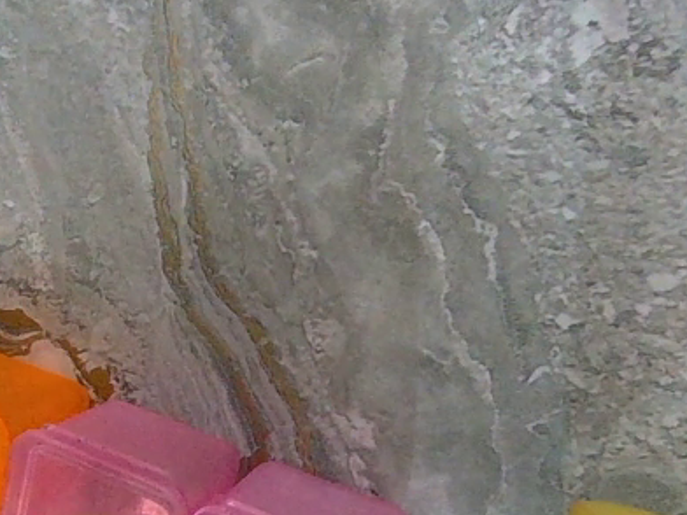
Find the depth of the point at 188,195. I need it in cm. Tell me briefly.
11.0cm.
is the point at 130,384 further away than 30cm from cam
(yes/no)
no
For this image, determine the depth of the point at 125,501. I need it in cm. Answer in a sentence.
Its depth is about 9.1cm.
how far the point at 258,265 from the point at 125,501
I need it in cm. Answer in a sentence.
They're about 3.9cm apart.
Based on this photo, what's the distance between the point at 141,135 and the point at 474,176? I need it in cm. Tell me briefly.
Approximately 5.4cm.
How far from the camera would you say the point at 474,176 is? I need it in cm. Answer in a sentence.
I'd estimate 9.8cm.
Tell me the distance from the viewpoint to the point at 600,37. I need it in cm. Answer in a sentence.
It's roughly 9.3cm from the lens.
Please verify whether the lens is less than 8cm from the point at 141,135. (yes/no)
no
